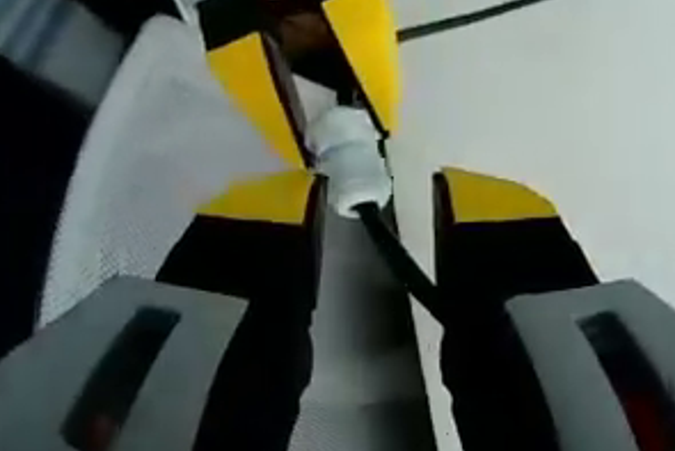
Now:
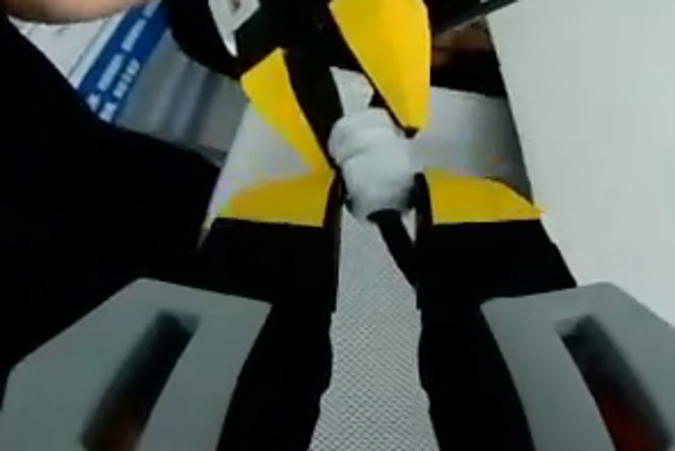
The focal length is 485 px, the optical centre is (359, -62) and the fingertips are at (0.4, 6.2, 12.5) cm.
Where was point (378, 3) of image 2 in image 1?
[375, 17]
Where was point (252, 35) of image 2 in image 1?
[220, 11]
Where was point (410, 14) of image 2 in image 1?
[390, 31]
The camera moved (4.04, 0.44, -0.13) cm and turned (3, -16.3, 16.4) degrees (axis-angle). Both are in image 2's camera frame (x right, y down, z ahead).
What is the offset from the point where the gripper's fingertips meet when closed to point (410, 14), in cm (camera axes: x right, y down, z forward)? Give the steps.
Same point in image 1: (390, 31)
Lens distortion: small
Without the rotation = (390, 31) rotated by (-3, 16.3, -16.4) degrees = (566, 31)
Disparity in x = 566 − 410 = 156 px
Pixels from centre = 566 − 359 = 207 px
Depth = (focal length × move right − pixels from centre × move ahead) ÷ disparity = (485 × 4.04 − 207 × (-0.13)) ÷ 156 = (1959.4 − (-26.91)) ÷ 156 = 1986.31 ÷ 156 = 12.7 cm
Right of the camera = (x − centre x) × depth ÷ focal length = (410 − 359) × 12.7 ÷ 485 = 1.3 cm
Down from the camera = (y − centre y) × depth ÷ focal length = (14 − (-62)) × 12.7 ÷ 485 = 2.0 cm
From the fingertips = (right, down, depth) − fingertips = (1.3, 2.0, 12.7) − (0.4, 6.2, 12.5) = (0.9, -4.2, 0.2) cm
Between the fingers? no
